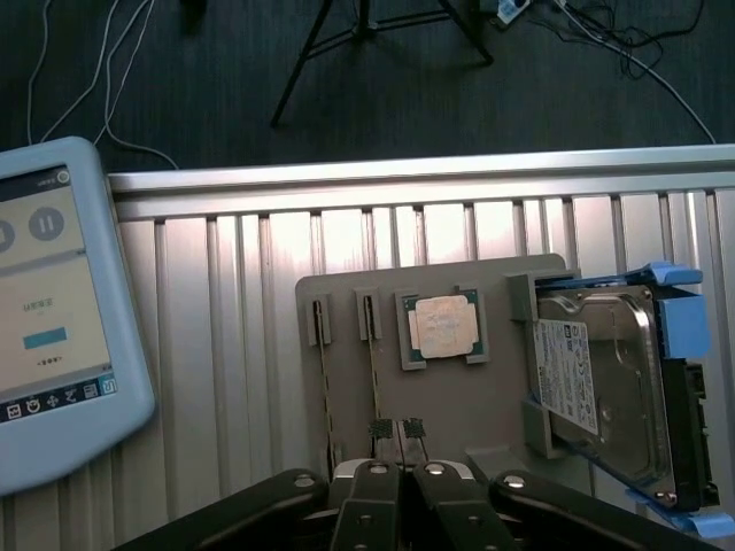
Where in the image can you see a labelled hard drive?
(598, 389)

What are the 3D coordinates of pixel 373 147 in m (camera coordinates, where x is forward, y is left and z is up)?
(1.182, -0.020, 0.350)

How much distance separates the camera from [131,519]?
0.33m

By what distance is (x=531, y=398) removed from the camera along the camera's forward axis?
1.096 feet

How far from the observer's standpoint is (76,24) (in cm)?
120.3

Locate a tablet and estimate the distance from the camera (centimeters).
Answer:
(47, 310), 30.9 centimeters

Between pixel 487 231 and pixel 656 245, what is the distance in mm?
138

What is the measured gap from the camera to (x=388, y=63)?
47.37 inches

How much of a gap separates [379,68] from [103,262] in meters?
1.07

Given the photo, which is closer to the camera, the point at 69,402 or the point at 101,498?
the point at 69,402

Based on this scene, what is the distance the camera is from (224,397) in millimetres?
340

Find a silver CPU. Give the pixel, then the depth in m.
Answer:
[443, 327], 0.326 m

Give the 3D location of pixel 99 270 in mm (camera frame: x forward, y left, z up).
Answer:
(309, 184, 8)

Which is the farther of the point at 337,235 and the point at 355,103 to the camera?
the point at 355,103

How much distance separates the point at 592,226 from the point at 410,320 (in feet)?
0.55

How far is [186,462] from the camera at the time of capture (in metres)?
0.34

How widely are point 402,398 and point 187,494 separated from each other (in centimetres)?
17.5

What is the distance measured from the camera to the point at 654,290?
0.20 meters

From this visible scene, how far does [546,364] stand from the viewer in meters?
0.30
